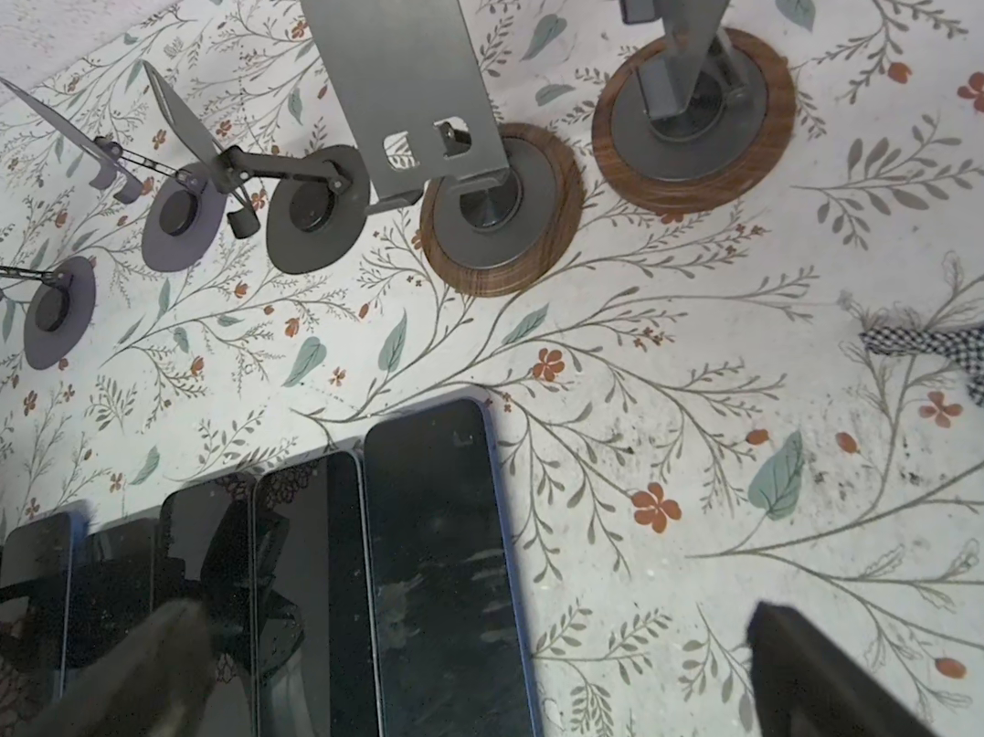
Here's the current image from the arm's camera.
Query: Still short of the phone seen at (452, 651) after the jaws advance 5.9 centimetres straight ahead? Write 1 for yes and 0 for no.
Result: 1
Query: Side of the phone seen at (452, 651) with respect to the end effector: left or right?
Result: Left
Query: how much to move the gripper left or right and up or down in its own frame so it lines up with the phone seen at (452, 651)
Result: Left 1.3 centimetres, then down 16.2 centimetres
